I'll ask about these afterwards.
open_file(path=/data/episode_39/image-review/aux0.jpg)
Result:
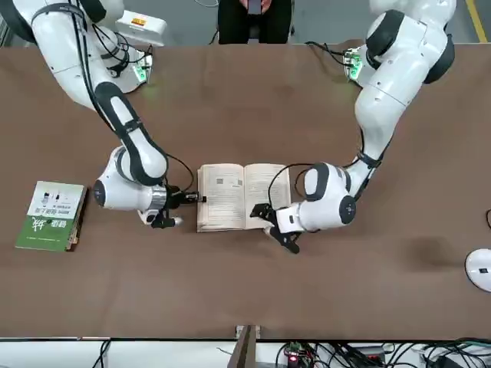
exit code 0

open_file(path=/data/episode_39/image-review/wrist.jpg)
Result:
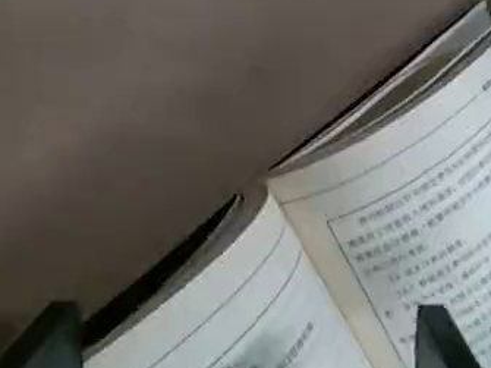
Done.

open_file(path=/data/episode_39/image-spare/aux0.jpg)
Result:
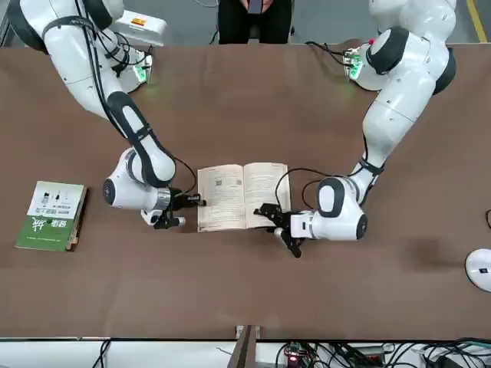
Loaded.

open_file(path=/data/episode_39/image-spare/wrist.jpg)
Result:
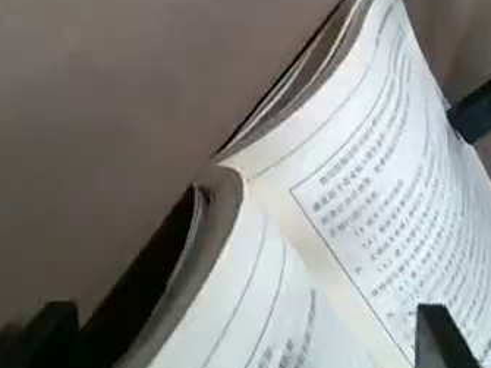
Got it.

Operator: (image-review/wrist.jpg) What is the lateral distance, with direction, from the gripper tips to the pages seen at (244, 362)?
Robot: About 3 millimetres left.
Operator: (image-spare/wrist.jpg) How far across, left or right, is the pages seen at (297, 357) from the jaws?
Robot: 12 millimetres right.
